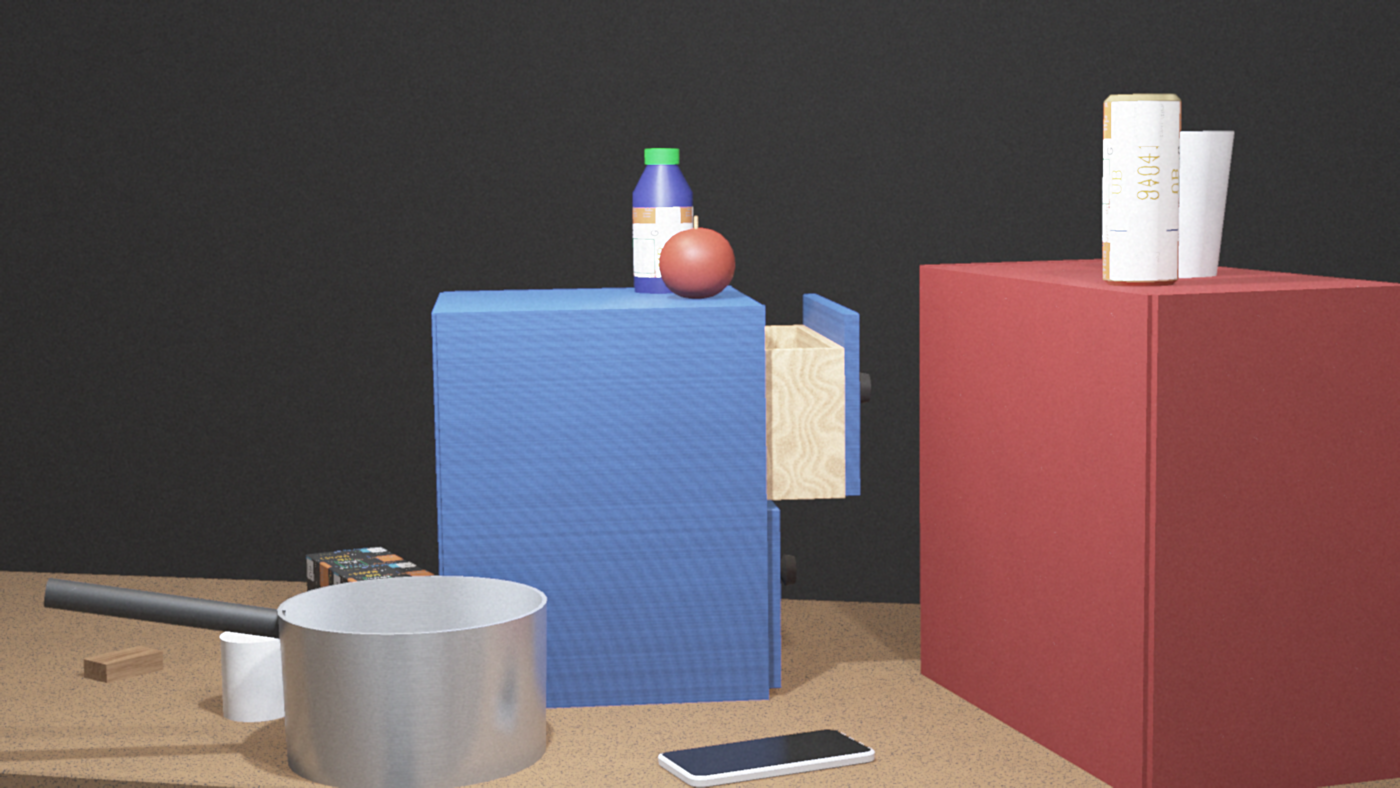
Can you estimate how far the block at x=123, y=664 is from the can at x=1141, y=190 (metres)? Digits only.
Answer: 1.0
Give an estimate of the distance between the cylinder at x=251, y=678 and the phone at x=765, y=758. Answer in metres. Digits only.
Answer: 0.4
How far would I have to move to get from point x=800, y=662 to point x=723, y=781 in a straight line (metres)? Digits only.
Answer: 0.4
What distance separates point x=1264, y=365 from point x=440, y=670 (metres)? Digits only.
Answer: 0.6
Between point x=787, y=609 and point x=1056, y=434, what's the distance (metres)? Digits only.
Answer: 0.6
